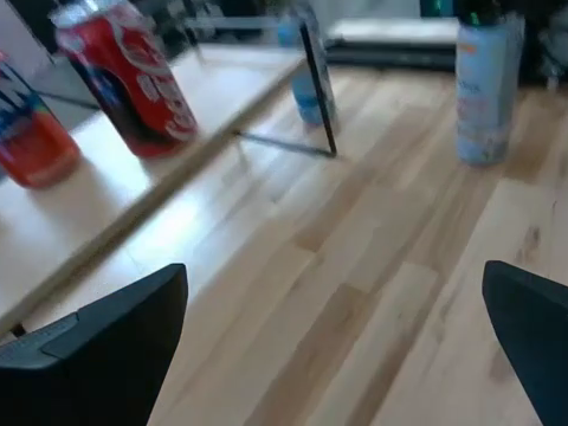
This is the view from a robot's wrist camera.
<question>Tell me how far into the scene the shelf at 96,202 sits, measured from the camera.</question>
<answer>The shelf at 96,202 lies at roughly 329 mm from the camera.</answer>
<question>Distance, the point at 281,382 to the shelf at 96,202?</question>
<answer>Between the point at 281,382 and the shelf at 96,202, the distance is 219 mm.</answer>
<question>What depth would a depth sensor at the camera report for the point at 398,122?</question>
<answer>The camera sees the point at 398,122 at a depth of 539 mm.</answer>
<question>Estimate depth: the point at 281,382.</question>
<answer>The estimated depth of the point at 281,382 from the camera is 327 mm.</answer>
